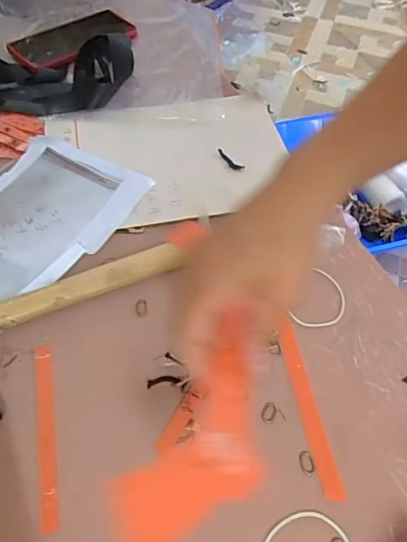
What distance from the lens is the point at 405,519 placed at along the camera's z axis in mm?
309

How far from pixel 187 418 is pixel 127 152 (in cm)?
29.6

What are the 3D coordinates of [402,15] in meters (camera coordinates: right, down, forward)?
(0.897, -1.153, 2.010)

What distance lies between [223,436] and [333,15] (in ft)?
7.327

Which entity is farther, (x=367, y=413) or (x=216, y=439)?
(x=367, y=413)

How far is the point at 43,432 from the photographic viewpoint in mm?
334

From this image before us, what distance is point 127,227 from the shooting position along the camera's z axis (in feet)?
1.448

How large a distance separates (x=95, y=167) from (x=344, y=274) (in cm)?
27.6

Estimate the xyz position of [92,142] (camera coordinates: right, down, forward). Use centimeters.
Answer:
(-12.3, -14.3, 50.4)

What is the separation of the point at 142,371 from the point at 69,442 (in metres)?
0.073

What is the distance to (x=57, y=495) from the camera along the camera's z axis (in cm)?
31.1

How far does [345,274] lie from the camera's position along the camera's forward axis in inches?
16.58

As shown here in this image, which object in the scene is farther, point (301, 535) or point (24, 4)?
point (24, 4)

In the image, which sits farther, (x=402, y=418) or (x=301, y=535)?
(x=402, y=418)

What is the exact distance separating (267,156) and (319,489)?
32.7 centimetres

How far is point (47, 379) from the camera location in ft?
1.173

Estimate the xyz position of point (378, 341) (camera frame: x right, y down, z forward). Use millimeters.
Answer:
(149, 60, 384)

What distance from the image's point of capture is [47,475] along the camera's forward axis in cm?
31.7

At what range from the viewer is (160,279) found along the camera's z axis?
402 millimetres

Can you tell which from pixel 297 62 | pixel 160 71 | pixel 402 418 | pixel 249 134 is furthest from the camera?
pixel 297 62

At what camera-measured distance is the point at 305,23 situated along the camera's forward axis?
6.287 feet

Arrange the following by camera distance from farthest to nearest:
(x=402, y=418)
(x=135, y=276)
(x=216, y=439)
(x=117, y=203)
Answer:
(x=117, y=203), (x=135, y=276), (x=402, y=418), (x=216, y=439)

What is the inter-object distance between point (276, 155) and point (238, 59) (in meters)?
1.525
